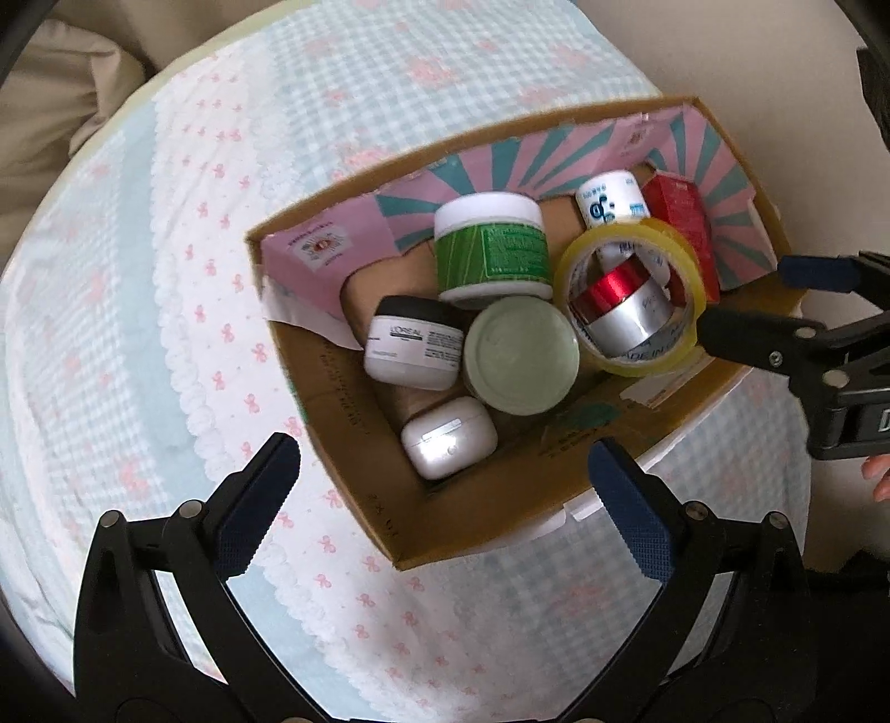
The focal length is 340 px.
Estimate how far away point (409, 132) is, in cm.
20.4
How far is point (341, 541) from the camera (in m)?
0.20
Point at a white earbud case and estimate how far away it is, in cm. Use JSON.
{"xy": [448, 437], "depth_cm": 18.0}
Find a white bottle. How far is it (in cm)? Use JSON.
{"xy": [612, 203], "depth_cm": 17.9}
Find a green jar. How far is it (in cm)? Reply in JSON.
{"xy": [490, 251], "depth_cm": 15.6}
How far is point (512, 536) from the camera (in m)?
0.11
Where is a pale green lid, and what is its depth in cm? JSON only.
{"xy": [520, 356], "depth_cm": 14.4}
